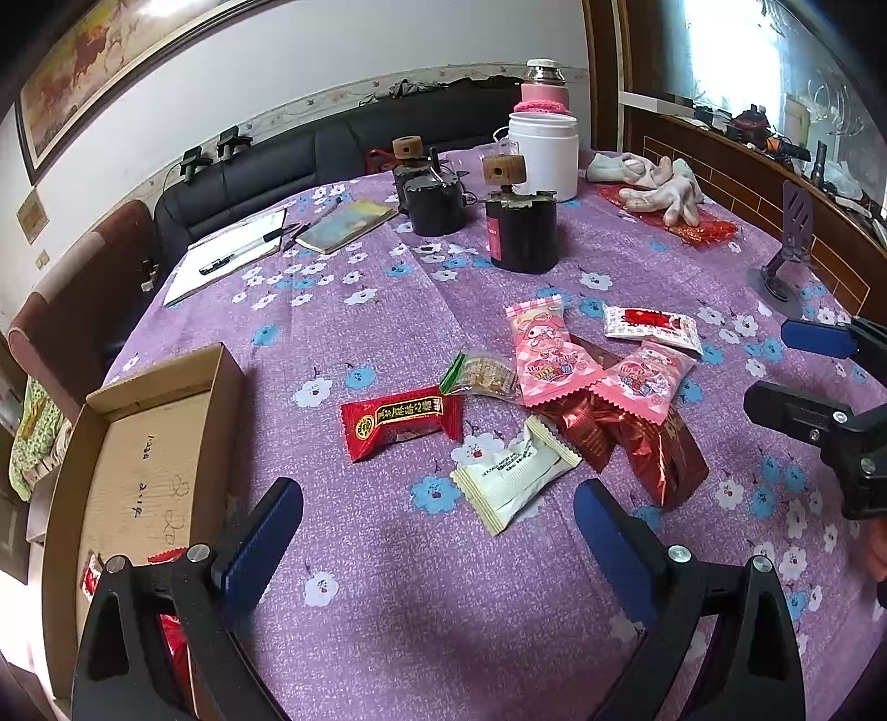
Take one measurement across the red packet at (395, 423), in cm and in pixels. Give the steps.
True size ≈ 6.7 cm
Edge pixels: (344, 434), (463, 410)
Size in pixels = √((463 - 344)² + (434 - 410)²) = 121 px
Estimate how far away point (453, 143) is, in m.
1.129
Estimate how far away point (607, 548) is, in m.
0.080
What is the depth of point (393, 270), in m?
0.288
